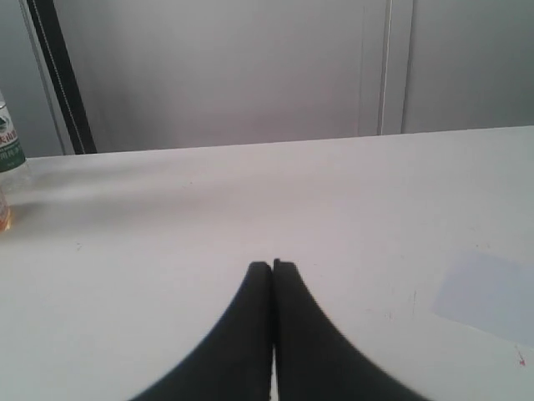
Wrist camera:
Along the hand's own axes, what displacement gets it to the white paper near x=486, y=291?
0.199 metres to the right, 0.154 metres down and 0.217 metres forward
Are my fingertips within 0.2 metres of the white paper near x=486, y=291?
no
